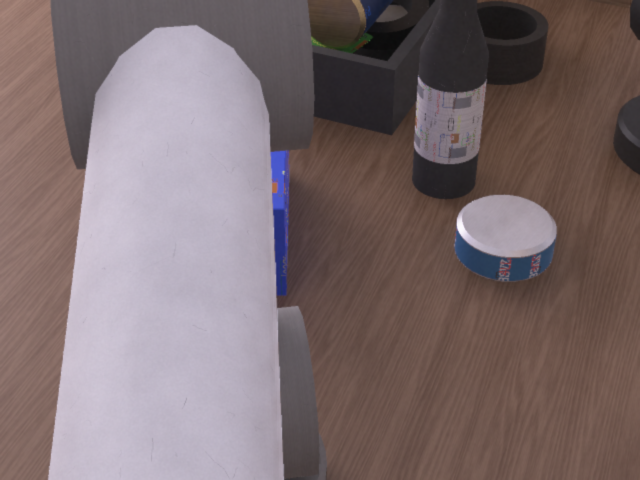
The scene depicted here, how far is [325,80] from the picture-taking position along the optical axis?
3.656ft

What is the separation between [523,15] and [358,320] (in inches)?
19.03

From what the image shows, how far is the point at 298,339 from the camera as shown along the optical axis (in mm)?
685

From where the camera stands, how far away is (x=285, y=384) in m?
0.67

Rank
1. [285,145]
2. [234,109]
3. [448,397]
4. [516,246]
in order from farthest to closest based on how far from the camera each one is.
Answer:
[516,246] → [448,397] → [285,145] → [234,109]

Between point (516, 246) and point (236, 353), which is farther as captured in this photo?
point (516, 246)

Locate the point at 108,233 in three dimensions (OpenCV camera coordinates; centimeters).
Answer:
(-8.3, -0.3, 43.8)

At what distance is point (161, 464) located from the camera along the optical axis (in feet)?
1.18

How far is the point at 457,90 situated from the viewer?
96.4cm

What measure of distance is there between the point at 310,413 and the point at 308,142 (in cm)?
18.4

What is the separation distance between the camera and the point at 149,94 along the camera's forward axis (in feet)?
1.60

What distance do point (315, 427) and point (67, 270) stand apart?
1.209 ft

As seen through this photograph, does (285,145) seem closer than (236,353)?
No

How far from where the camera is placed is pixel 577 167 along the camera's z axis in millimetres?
1077

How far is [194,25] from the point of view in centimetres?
52.1

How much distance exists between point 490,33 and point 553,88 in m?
0.11

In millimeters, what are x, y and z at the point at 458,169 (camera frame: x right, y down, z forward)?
(126, -64, 1018)

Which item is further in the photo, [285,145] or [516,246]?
[516,246]

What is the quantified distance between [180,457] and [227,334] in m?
0.06

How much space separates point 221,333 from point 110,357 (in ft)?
0.13

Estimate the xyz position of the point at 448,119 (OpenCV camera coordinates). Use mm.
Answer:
(113, -106, 983)

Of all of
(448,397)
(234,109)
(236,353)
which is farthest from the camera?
(448,397)

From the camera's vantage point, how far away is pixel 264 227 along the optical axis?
1.526 feet
